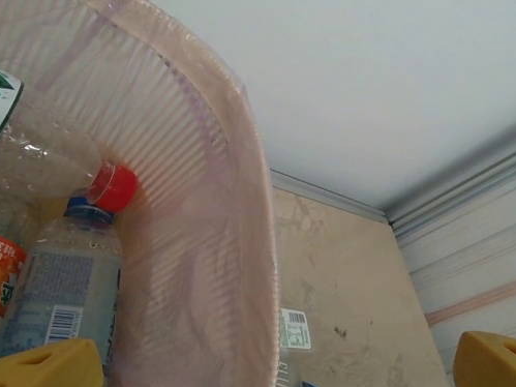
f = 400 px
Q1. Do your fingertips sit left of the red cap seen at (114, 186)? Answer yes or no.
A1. no

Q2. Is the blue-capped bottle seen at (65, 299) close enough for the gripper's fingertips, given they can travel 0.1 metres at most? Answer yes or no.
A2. no

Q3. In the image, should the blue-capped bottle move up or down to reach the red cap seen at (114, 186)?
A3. up

